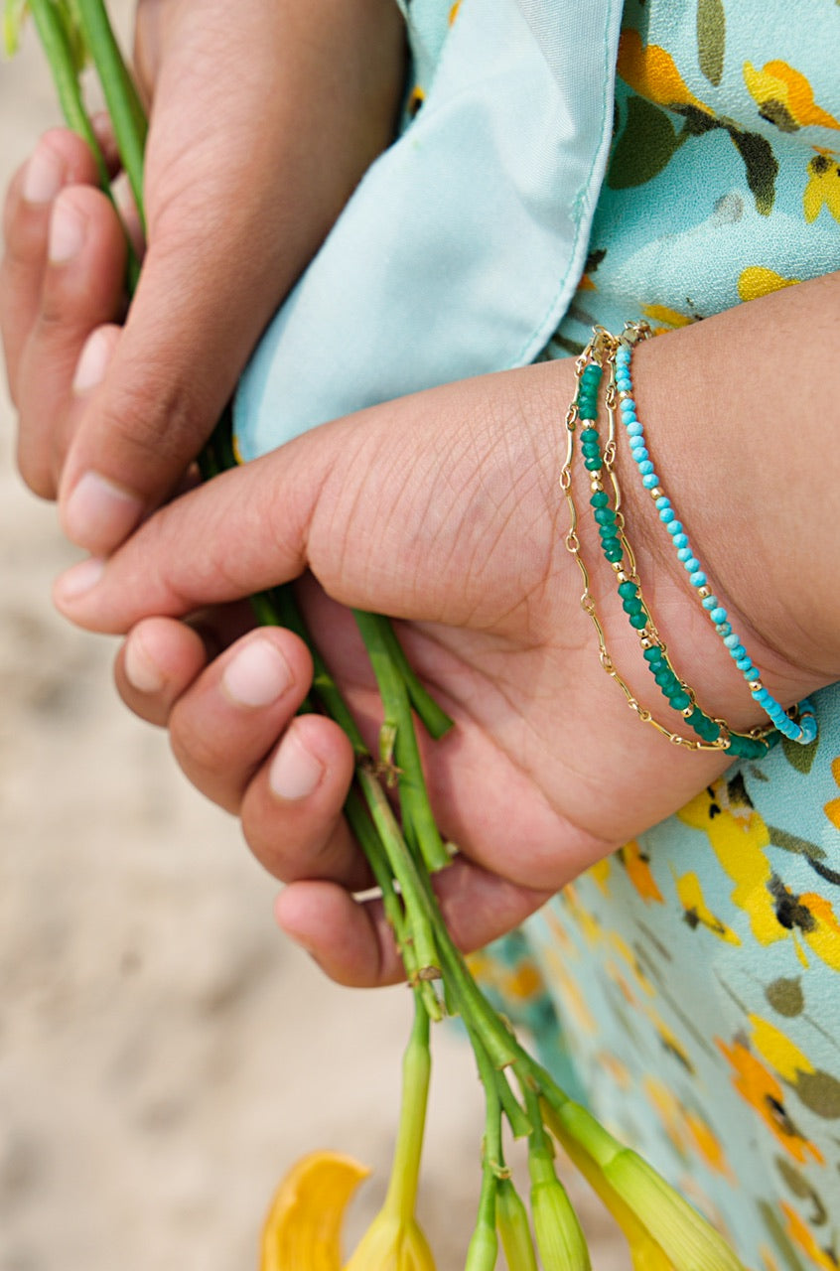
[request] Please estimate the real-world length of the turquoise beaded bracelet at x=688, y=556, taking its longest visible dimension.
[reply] 2.3 in
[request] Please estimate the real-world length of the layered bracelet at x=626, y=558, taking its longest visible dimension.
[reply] 2.4 in
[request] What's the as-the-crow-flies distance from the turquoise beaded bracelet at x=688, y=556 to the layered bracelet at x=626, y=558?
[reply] 0.5 in
